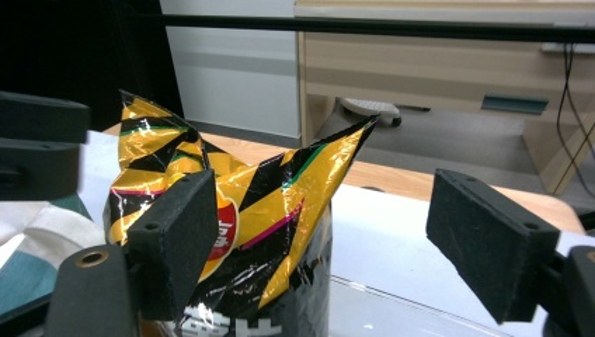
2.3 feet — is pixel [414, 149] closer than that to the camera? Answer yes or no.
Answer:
No
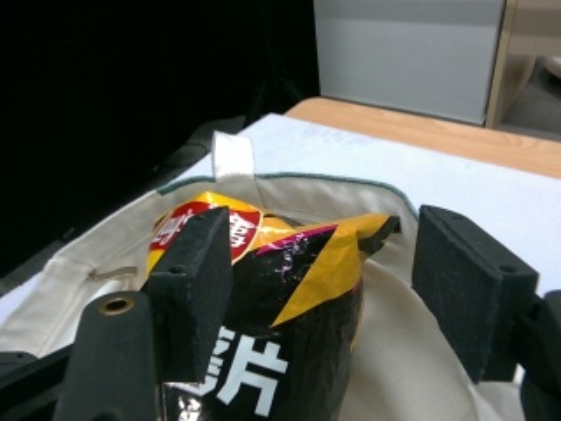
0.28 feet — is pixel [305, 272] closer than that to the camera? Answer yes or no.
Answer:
No
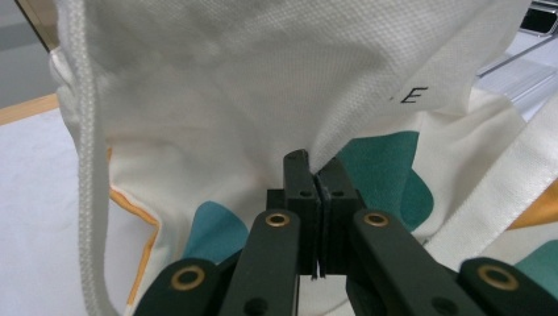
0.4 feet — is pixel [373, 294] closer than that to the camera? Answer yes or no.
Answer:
Yes
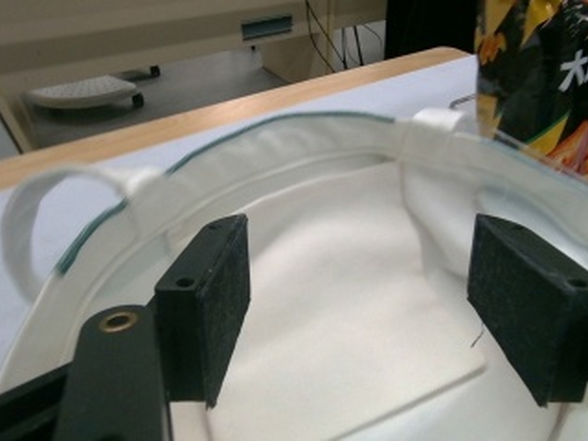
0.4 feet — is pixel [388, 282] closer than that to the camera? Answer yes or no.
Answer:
No
